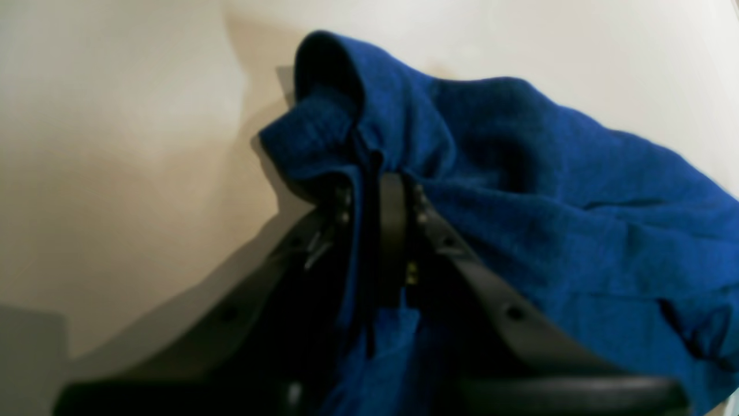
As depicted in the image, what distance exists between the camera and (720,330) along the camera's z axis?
0.158 metres

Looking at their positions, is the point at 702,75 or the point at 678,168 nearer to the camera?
the point at 678,168

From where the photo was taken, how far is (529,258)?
127mm

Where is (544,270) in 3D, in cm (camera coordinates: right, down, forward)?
(6.9, 2.4, 12.8)

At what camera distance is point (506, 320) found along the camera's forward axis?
6.0 centimetres

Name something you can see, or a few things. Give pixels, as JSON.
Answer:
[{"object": "t-shirt", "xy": [548, 203]}]

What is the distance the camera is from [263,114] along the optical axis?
0.413 ft

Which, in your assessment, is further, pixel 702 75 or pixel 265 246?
pixel 702 75

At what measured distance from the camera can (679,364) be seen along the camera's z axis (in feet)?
0.521

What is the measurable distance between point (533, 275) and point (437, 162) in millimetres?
61

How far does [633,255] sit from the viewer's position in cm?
15.0

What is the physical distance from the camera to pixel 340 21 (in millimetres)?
140

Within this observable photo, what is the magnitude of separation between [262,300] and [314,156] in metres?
0.063

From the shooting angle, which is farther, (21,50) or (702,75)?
(702,75)

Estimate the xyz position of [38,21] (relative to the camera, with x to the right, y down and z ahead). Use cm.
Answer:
(-11.4, -6.4, 10.3)

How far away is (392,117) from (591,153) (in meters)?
0.104

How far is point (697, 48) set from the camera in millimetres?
235

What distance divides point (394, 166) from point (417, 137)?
0.014m
